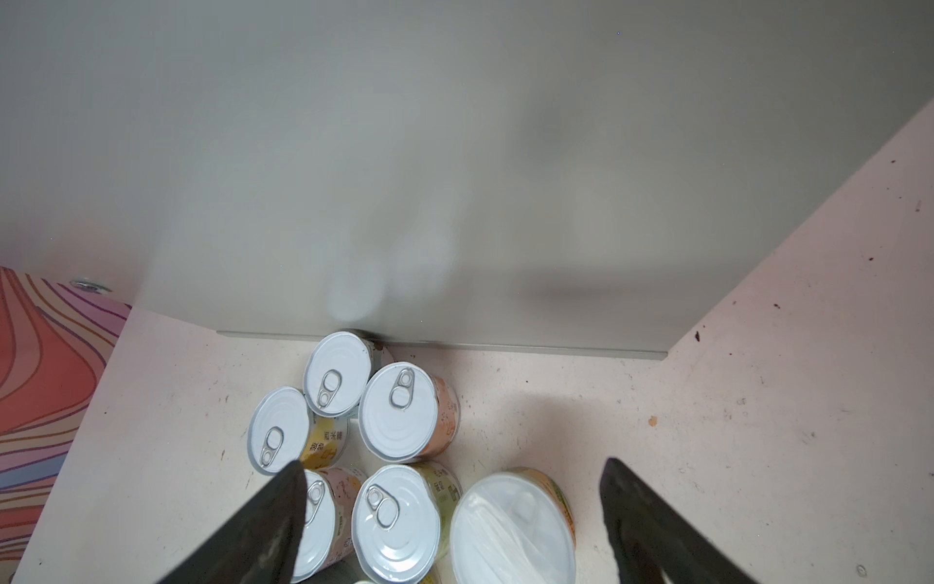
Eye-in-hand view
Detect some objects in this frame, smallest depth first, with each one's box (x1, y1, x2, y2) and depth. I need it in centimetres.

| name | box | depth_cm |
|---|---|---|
| white lidded can | [450, 468, 575, 584] | 19.9 |
| white lidded can | [352, 462, 461, 584] | 24.9 |
| white lidded can | [291, 467, 366, 583] | 27.4 |
| white lidded can | [359, 362, 460, 463] | 27.5 |
| silver tin can | [247, 386, 311, 474] | 31.2 |
| white lidded can | [247, 386, 349, 474] | 31.2 |
| white lidded can | [305, 331, 393, 417] | 31.3 |

